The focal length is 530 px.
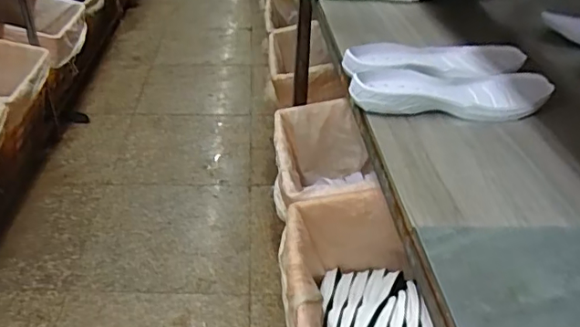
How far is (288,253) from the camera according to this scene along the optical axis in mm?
1213

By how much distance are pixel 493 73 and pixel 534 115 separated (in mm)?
109

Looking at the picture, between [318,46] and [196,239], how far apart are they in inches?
37.69

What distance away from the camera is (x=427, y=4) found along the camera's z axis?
1281mm

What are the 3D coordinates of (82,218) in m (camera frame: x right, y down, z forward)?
(-0.881, 0.234, 2.138)

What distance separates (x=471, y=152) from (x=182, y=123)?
2.256 metres

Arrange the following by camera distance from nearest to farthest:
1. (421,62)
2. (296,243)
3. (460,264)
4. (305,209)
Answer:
(460,264) → (421,62) → (296,243) → (305,209)

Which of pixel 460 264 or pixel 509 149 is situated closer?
pixel 460 264

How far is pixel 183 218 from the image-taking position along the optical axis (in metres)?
2.094

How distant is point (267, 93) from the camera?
2.396 meters

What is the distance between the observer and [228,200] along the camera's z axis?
2224 mm

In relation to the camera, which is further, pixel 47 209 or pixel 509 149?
pixel 47 209

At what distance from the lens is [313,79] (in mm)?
1972

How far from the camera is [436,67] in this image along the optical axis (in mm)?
903

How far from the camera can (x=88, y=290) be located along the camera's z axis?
1.741 metres

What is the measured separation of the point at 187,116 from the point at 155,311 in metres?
1.359

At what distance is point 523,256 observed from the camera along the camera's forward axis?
22.39 inches

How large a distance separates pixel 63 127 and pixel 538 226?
2587 millimetres

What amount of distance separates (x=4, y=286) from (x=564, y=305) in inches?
70.51

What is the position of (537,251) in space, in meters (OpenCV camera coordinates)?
(0.246, 0.091, 0.573)

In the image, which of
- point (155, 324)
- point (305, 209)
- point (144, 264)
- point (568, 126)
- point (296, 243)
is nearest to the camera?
point (568, 126)

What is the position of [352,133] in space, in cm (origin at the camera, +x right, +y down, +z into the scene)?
(18.9, -9.1, 174.8)

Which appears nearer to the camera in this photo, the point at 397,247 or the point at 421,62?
the point at 421,62
